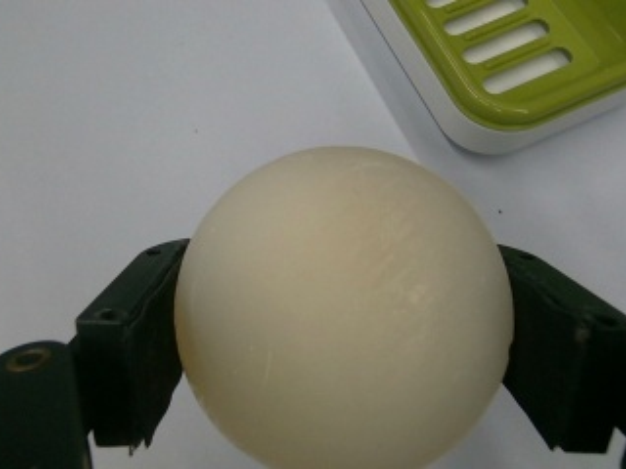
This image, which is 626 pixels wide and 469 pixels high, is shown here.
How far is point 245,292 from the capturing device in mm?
70

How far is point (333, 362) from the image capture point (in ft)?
0.219

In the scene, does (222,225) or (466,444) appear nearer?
(222,225)

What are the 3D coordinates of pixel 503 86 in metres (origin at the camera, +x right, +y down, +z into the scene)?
(0.083, -0.064, 0.189)

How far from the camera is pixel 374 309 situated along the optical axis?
0.068 meters

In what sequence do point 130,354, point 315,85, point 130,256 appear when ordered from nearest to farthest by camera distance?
point 130,354, point 130,256, point 315,85

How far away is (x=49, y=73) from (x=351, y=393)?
0.225 meters

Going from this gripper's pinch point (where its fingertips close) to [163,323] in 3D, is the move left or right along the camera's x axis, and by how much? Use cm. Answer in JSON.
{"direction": "left", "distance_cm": 3.0}

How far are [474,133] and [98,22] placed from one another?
195 mm

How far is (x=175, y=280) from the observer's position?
0.080 meters

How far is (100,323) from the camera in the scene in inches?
2.44

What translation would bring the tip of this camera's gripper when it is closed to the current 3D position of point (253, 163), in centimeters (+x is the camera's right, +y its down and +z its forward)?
(-3.0, -3.8, 7.7)

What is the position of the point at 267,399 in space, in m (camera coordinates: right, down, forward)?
(-0.007, 0.027, 0.068)

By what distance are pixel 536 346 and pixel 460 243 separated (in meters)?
0.023

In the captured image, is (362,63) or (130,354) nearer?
(130,354)

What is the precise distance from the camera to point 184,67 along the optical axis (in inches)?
8.09

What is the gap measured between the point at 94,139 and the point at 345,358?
18.0 centimetres

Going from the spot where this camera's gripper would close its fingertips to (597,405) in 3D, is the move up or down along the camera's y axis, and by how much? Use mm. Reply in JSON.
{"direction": "down", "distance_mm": 20}

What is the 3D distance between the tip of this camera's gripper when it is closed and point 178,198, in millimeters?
98

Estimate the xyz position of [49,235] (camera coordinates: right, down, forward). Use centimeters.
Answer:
(-11.7, 0.0, 18.2)

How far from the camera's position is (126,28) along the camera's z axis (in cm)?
21.4

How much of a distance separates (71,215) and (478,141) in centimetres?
17.6

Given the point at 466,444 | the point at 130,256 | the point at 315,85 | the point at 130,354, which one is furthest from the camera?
the point at 315,85

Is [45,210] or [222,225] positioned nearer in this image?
[222,225]

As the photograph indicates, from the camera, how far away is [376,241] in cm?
7.0

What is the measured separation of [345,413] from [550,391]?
0.117 feet

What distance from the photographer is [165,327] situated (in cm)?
7.5
